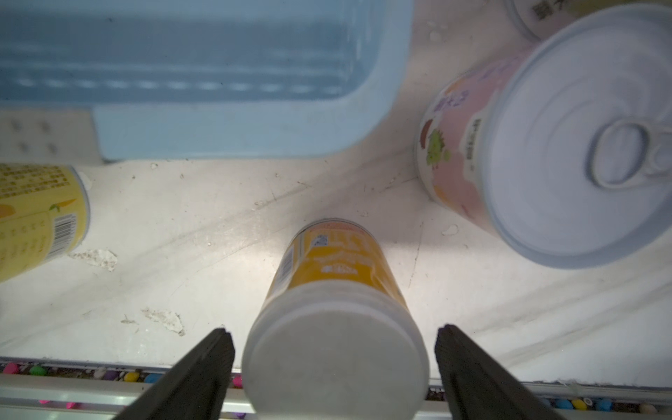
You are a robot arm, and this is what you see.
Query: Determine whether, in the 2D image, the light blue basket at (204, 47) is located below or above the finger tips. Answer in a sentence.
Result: The light blue basket at (204, 47) appears above the finger tips in the 2D image.
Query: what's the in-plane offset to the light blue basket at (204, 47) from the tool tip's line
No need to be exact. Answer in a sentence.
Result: The alignment correction needed for the light blue basket in the gripper's own frame is 67 mm left and 101 mm up.
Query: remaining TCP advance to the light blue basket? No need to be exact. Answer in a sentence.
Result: Projected onto the approach axis, the distance from the fingertips to the light blue basket comes to 79 mm.
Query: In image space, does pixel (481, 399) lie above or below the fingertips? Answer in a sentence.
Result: In the image, pixel (481, 399) is below the fingertips.
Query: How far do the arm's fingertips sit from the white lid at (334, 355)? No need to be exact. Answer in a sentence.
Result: The white lid at (334, 355) sits 18 mm from the gripper's fingertips.
